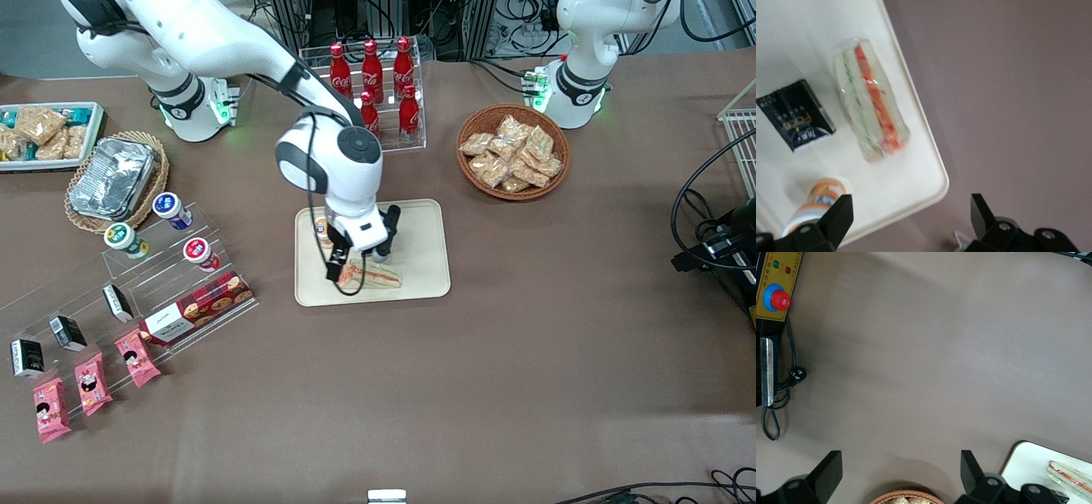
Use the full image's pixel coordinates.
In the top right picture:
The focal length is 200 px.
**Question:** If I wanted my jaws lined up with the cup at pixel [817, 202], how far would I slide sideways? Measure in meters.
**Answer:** Left 0.118 m.

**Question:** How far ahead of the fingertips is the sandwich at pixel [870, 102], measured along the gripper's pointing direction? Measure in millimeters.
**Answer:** 80 mm.

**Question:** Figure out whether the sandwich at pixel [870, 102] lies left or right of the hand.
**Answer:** Left.

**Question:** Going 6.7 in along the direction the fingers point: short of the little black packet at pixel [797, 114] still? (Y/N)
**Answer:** N.

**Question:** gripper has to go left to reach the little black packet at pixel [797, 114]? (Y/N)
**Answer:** Y.

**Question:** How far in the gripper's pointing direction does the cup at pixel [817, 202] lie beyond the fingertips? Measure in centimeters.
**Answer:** 7.4 cm.

